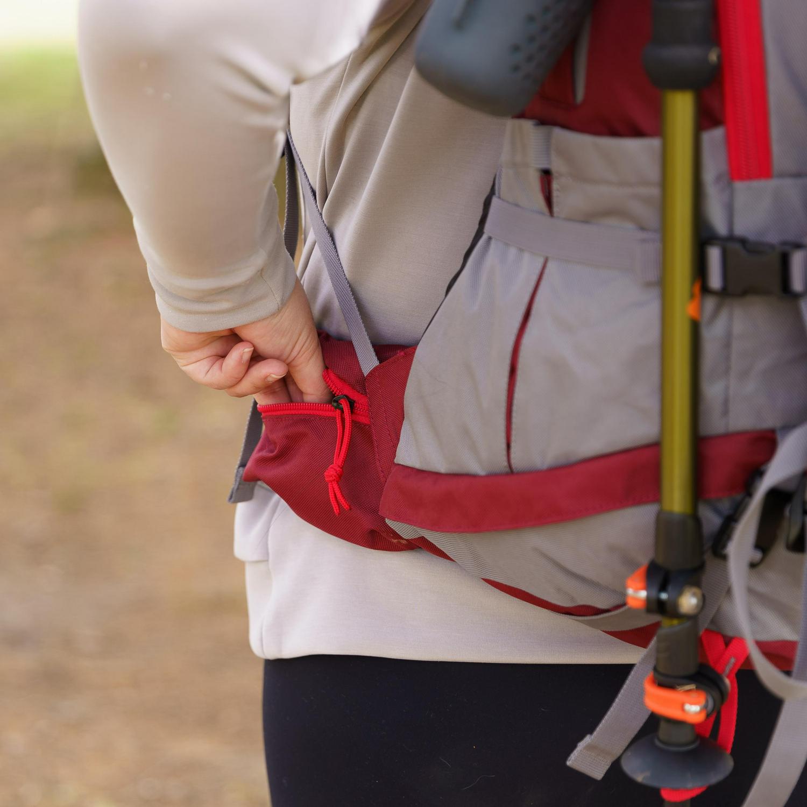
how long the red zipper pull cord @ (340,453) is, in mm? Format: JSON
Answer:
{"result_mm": 70}
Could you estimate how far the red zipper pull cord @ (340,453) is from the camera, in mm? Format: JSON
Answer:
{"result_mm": 951}
